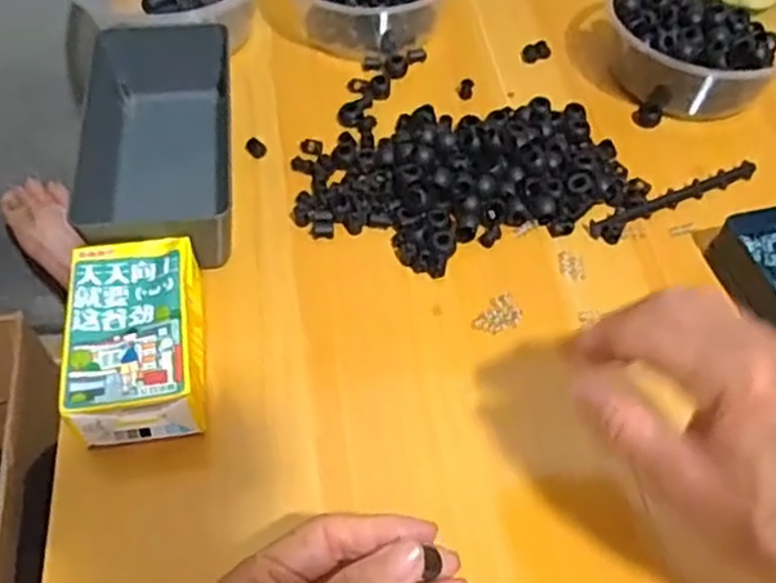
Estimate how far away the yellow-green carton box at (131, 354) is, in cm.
41.1
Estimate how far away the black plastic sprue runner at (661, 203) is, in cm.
50.6
